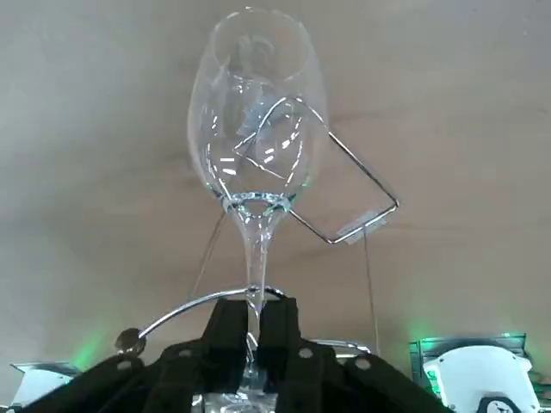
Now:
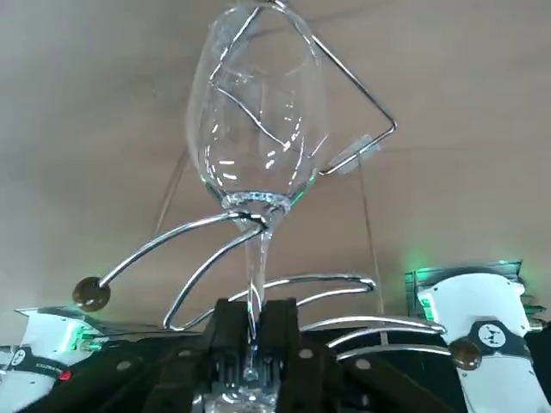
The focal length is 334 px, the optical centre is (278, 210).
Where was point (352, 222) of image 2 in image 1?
[357, 289]
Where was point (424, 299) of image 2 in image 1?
[430, 371]
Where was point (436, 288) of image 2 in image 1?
[441, 360]
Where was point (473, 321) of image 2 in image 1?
[480, 397]
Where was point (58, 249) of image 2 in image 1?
[70, 304]
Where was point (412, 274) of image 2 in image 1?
[417, 343]
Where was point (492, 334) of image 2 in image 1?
[500, 411]
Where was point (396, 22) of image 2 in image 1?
[395, 122]
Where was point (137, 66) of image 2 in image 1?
[173, 146]
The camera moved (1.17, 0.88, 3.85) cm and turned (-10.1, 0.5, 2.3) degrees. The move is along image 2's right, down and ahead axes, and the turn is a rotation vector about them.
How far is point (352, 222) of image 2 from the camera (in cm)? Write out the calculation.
Match in image 1: (357, 289)
Lens distortion: small
Without the rotation = (357, 289) rotated by (10.1, -0.5, -2.3) degrees = (354, 226)
Parallax in y = 226 - 222 = 4 px, too small to triangulate
Depth ≈ 52.4 cm
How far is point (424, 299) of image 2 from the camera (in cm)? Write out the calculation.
Match in image 1: (430, 371)
Lens distortion: small
Without the rotation = (430, 371) rotated by (10.1, -0.5, -2.3) degrees = (422, 297)
Parallax in x = 422 - 424 = -2 px, too small to triangulate
Depth ≈ 65.6 cm
